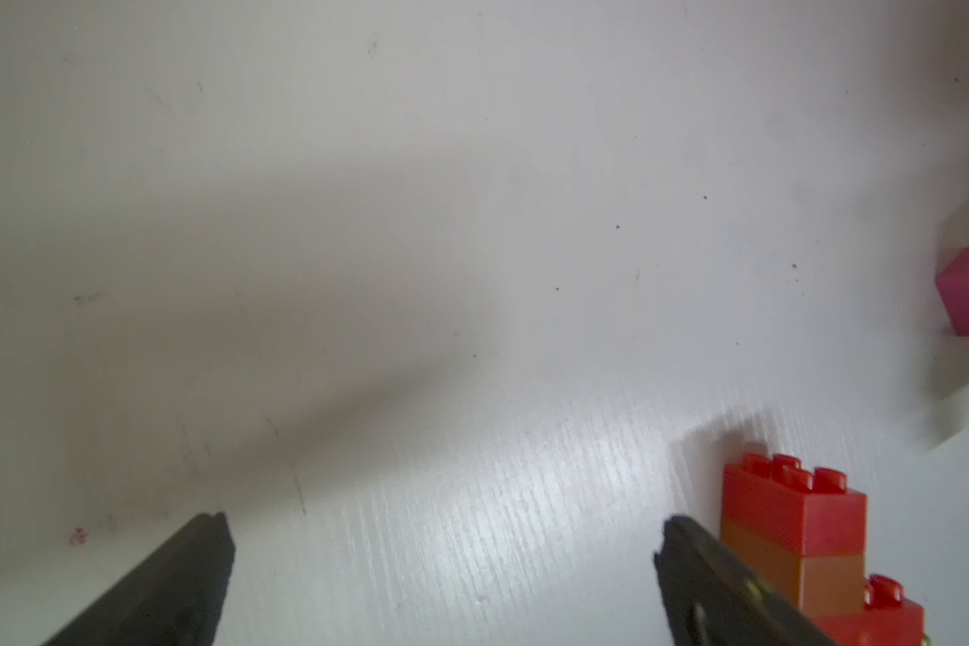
> What move in the gripper's own frame would carry the fingertips to the orange brick at (x=819, y=582), in cm?
Right by 12.9 centimeters, down by 6.6 centimeters, forward by 3.1 centimeters.
> distance from camera to the red lego brick at (x=797, y=507), in cm?
15.4 centimeters.
> What's the approach-axis offset to the pink brick at (x=964, y=284) from the fingertips, in cm?
12.4 centimeters.
